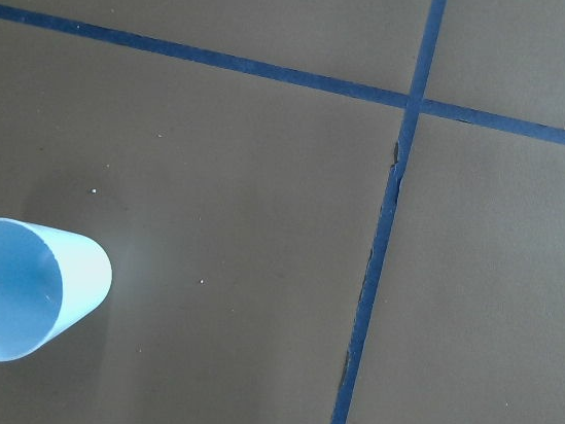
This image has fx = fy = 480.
Where along the depth axis is the surface at (62,34), counting from the camera? A rough figure will do.
35 centimetres
Where along the depth axis is the surface at (148,137), counting from the camera? A rough figure will do.
34 centimetres
Where along the depth axis is the surface at (479,242), counting from the camera? A rough figure will do.
32 centimetres
